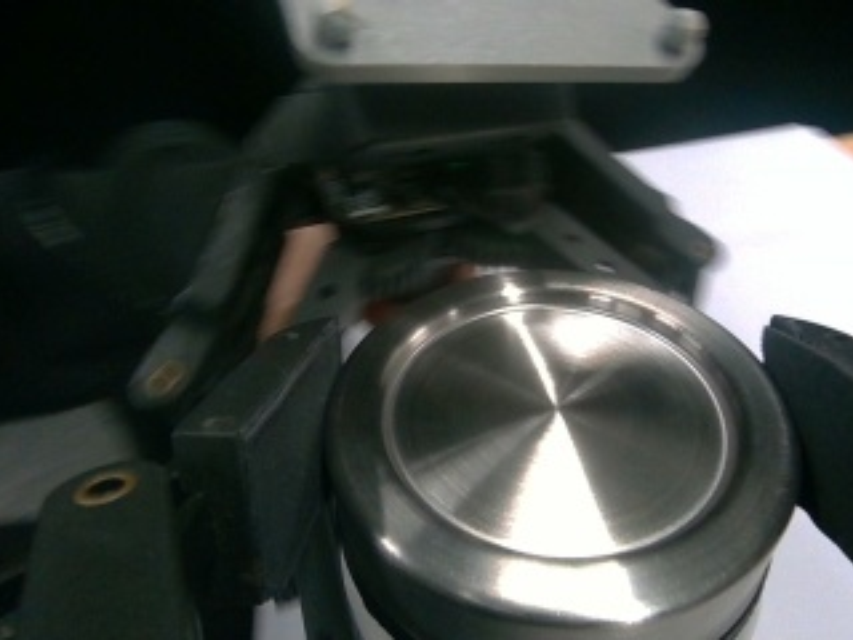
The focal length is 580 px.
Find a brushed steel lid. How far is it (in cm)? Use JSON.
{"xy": [561, 454], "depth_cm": 8.2}
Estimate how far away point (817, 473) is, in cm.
8.6
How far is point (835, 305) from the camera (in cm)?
38.4
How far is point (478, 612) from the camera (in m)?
0.068
